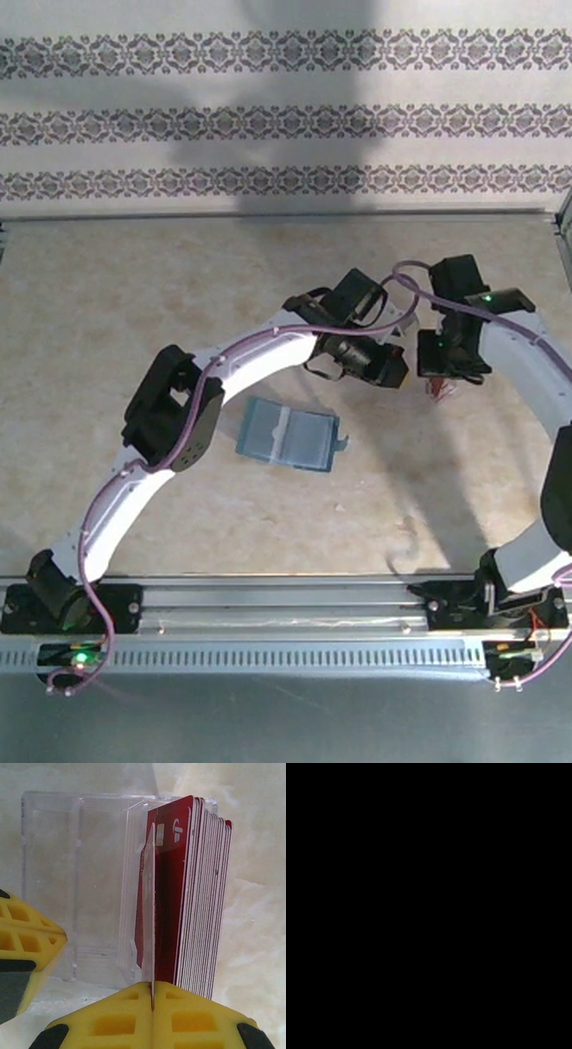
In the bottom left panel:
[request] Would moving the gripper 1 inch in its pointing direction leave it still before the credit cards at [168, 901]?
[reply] Yes.
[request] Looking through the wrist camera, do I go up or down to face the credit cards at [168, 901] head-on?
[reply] up
